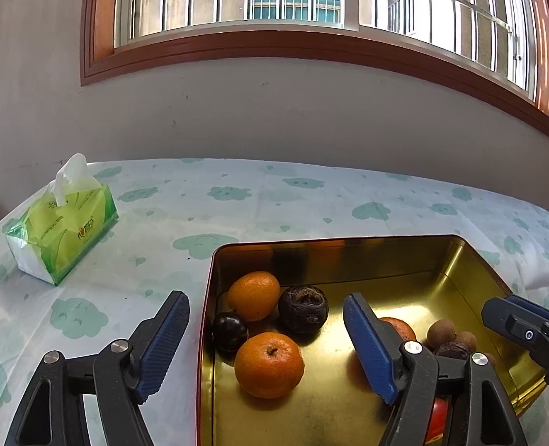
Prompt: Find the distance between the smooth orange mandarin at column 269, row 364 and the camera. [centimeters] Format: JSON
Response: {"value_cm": 12.2}

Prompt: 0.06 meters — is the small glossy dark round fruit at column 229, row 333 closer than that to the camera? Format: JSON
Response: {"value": false}

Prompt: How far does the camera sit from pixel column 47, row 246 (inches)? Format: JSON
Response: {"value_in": 6.8}

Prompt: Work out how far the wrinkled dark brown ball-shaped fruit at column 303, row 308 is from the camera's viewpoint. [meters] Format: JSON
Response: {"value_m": 0.169}

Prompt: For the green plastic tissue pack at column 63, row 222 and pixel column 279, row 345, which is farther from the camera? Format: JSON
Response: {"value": "green plastic tissue pack at column 63, row 222"}

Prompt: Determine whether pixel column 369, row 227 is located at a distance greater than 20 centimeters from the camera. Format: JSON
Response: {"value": true}

